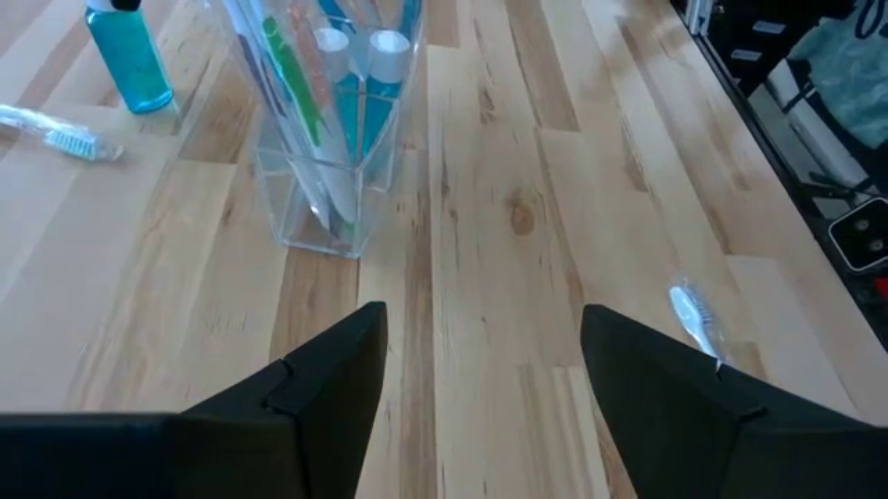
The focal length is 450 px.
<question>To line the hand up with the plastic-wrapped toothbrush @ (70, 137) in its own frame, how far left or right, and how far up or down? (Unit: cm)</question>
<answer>24.6 to the left, then 2.9 up</answer>
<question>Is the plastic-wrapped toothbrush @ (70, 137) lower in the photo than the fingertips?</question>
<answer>no</answer>
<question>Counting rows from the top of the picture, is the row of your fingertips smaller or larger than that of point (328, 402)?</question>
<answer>smaller</answer>
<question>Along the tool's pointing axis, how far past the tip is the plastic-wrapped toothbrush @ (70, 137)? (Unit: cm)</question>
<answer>18.8</answer>
